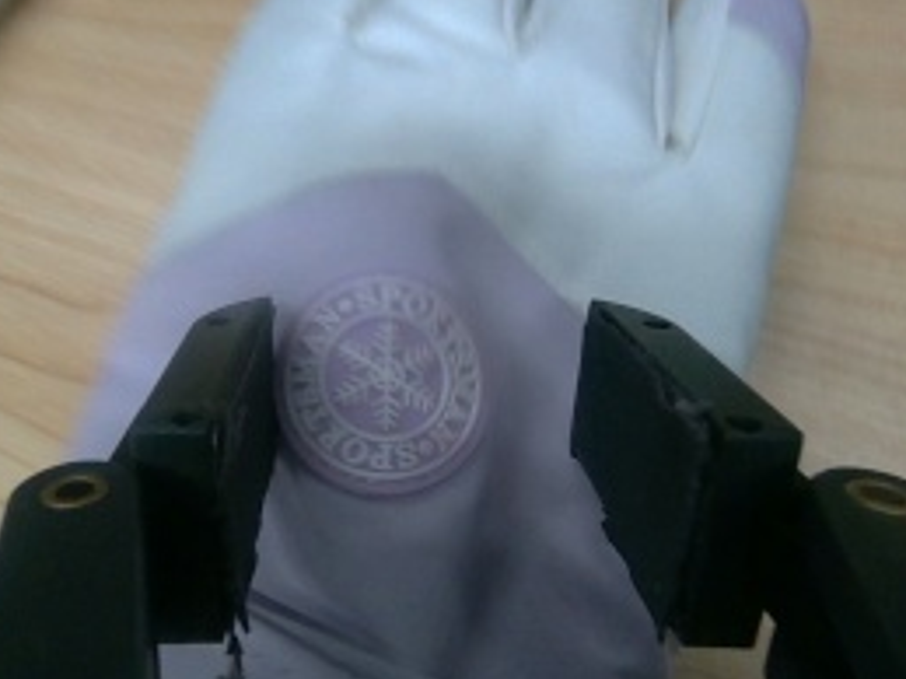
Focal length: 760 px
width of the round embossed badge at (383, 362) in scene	0.024 m
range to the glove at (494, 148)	0.112 m
